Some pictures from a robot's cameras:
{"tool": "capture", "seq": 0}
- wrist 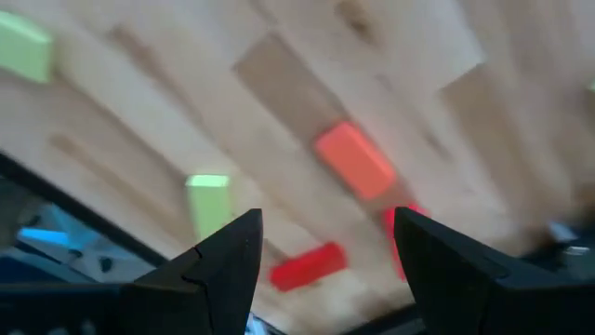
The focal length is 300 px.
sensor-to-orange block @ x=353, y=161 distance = 22.0 cm.
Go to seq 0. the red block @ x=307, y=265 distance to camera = 29.0 cm.
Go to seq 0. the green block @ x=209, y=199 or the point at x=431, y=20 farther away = The green block @ x=209, y=199.
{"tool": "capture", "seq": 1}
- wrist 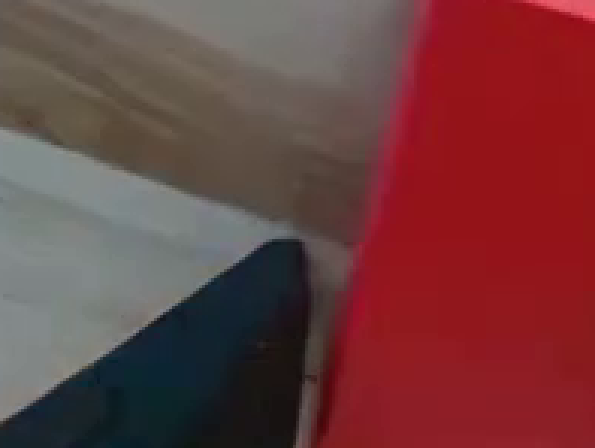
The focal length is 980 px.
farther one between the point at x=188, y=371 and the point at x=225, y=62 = The point at x=225, y=62.
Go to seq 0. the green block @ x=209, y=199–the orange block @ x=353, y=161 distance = 11.9 cm.
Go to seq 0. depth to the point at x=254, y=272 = 9.2 cm.
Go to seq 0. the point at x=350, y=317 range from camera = 35.5 cm.
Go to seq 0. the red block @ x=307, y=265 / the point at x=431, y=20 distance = 22.6 cm.
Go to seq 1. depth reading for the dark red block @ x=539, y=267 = 8.7 cm.
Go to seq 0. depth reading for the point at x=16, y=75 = 20.2 cm.
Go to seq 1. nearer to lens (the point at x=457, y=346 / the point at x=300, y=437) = The point at x=457, y=346.
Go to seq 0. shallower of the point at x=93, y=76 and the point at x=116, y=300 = The point at x=116, y=300.
